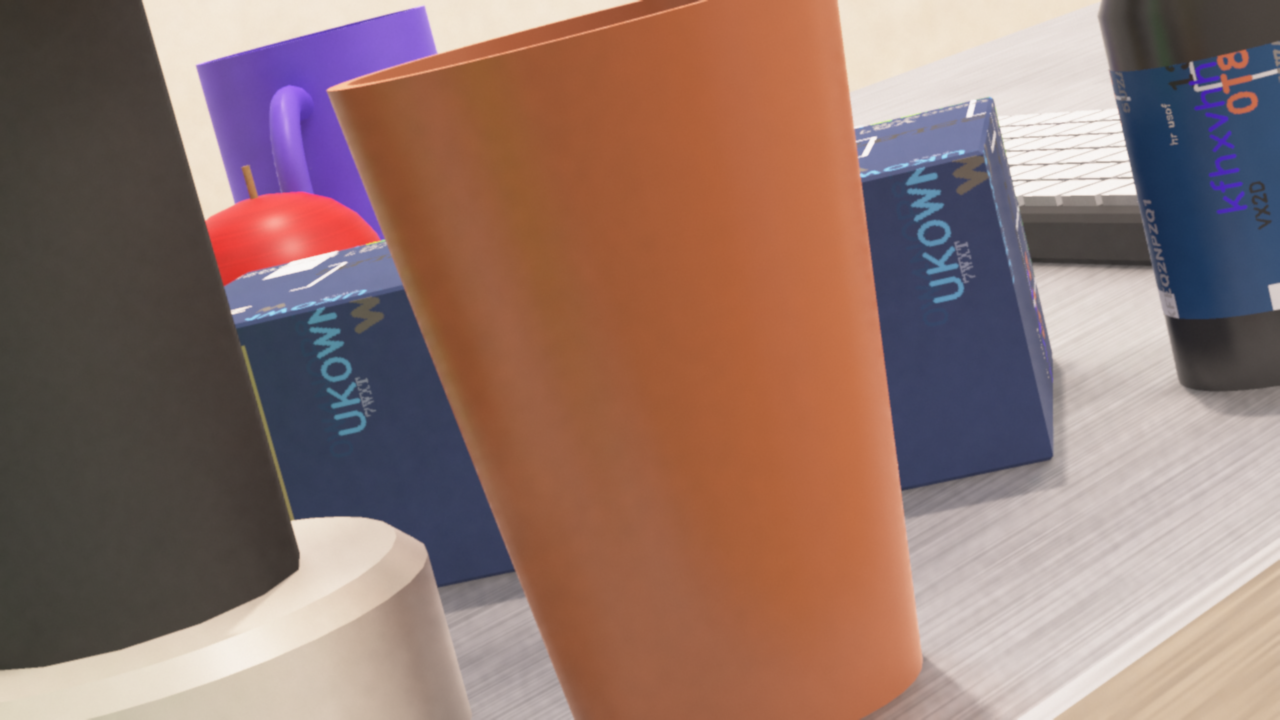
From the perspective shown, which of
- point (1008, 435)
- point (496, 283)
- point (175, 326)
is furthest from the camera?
point (1008, 435)

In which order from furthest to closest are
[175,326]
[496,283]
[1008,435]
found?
[1008,435], [175,326], [496,283]

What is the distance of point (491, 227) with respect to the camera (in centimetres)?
35.2

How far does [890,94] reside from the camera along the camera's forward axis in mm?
1307

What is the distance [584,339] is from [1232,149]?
0.627 ft

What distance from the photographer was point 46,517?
1.226 feet

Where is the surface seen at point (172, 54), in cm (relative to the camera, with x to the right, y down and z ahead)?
(-61.3, -40.1, 339.2)

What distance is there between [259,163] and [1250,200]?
1.461 feet

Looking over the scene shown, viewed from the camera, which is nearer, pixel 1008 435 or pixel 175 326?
pixel 175 326

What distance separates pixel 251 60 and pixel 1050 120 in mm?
270

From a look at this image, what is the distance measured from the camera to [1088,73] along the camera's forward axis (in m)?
1.164

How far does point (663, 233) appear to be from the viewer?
348 mm

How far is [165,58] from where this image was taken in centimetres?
339.1

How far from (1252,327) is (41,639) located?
0.246m

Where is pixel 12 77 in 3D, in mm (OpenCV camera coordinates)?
(-89, -40, 365)

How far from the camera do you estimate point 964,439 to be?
49.3 cm

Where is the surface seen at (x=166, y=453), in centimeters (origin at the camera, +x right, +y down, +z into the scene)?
(-6.9, 1.4, 37.8)

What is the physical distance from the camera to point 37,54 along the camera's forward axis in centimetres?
36.6

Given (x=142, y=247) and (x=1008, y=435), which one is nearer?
(x=142, y=247)

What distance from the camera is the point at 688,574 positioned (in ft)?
1.185

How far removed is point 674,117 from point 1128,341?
0.849 feet

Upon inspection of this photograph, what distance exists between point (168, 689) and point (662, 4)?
0.435ft
